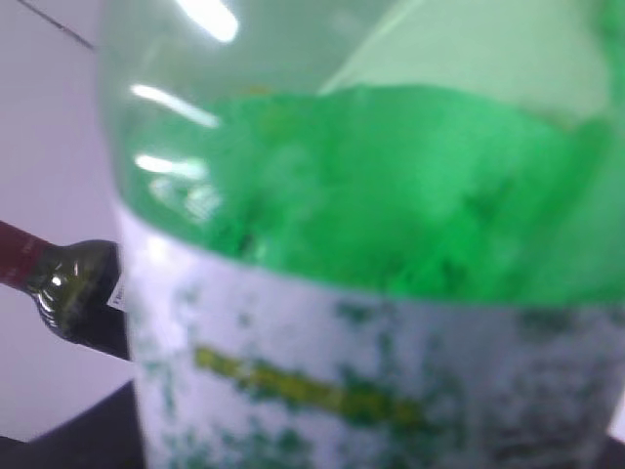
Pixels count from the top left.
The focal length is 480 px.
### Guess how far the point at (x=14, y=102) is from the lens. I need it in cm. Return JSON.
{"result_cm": 37.1}

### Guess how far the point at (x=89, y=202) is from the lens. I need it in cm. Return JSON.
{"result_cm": 42.0}

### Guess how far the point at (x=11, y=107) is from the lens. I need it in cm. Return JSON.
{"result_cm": 37.3}

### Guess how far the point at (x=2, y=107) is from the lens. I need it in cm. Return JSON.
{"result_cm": 37.1}

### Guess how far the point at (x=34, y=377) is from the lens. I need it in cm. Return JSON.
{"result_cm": 48.4}

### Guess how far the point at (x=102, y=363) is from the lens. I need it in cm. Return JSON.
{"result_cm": 49.3}

